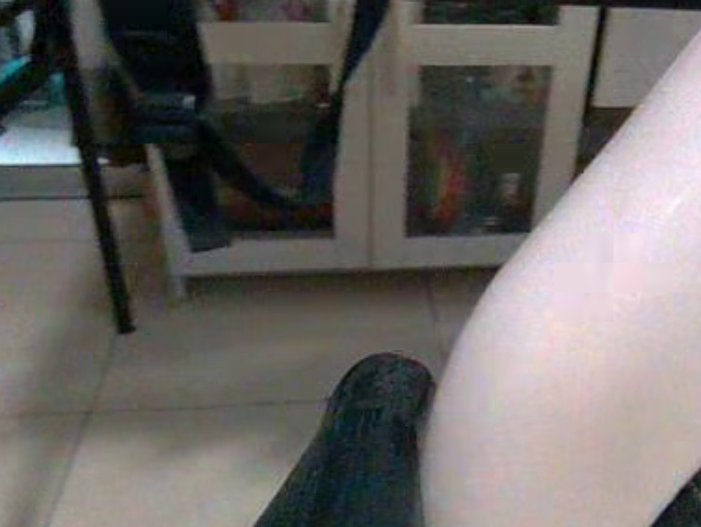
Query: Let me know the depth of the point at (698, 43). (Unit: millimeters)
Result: 61
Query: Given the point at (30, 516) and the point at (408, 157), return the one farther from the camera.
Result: point at (408, 157)
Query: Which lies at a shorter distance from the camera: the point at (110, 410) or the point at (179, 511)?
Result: point at (179, 511)
